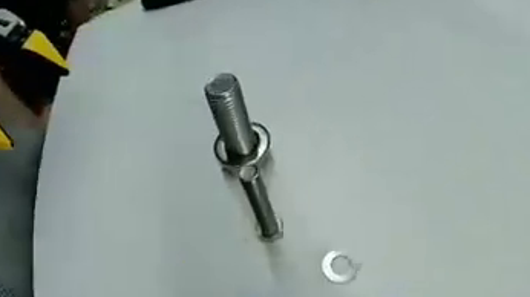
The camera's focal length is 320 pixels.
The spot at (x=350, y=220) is 0.000m above the table.
